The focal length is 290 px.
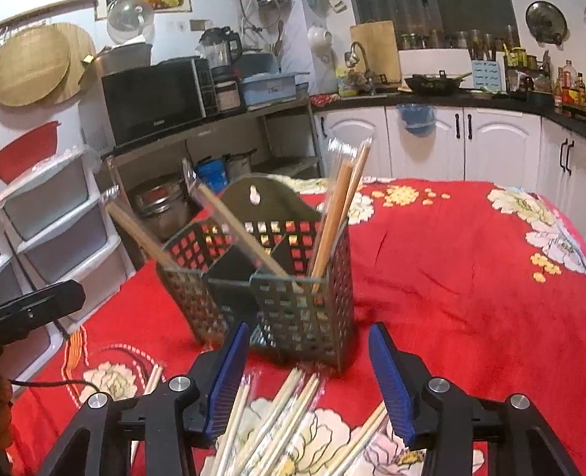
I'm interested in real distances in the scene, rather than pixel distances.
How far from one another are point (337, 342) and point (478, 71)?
75.18 inches

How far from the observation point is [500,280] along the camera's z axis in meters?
0.27

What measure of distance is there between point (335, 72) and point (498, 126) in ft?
4.09

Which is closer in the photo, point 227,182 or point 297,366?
point 297,366

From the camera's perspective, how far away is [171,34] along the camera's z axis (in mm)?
1119

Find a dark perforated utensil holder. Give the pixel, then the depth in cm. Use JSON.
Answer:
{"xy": [264, 287], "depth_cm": 21.8}

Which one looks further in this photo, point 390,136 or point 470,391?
point 390,136

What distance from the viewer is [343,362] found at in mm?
238

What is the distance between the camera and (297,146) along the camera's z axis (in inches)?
67.69

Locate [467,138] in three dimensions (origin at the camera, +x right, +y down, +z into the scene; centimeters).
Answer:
(83.6, -49.8, 115.8)

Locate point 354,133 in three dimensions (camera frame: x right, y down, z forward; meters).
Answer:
(0.333, -0.580, 1.495)

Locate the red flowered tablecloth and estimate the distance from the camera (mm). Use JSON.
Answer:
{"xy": [475, 287], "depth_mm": 271}

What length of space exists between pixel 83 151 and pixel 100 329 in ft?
2.02

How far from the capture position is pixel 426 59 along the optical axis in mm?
1477

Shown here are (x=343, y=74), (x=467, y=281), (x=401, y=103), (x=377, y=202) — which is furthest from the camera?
(x=343, y=74)

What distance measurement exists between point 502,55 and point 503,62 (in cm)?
5.1

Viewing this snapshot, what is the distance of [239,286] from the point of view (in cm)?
22.6

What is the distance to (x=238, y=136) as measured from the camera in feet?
5.30

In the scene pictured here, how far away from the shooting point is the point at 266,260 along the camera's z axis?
227mm
